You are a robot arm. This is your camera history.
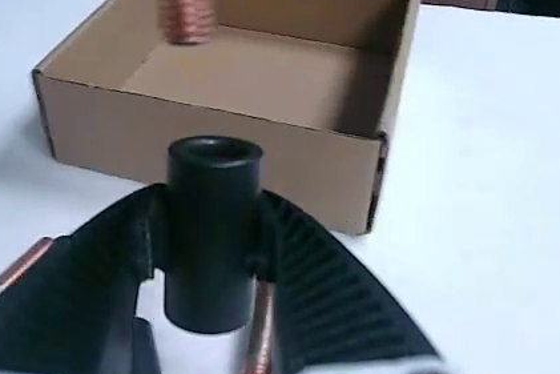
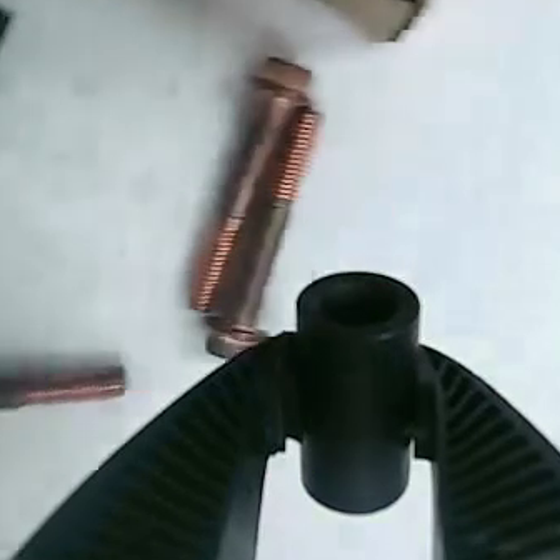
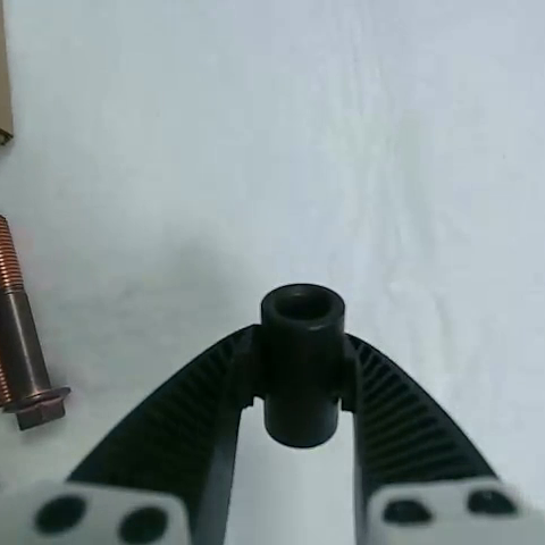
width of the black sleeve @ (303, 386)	2cm
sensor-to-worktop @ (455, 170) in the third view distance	18cm
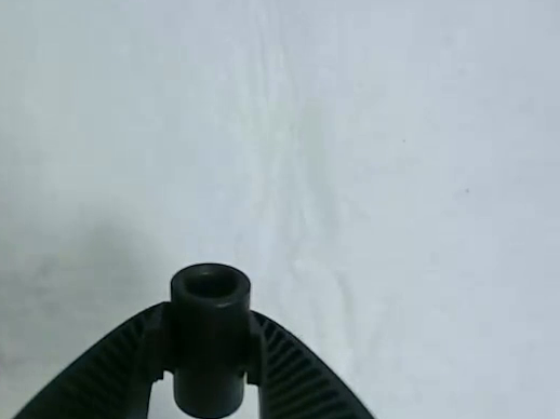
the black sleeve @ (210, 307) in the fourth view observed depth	12cm
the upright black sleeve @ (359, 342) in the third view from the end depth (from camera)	12cm
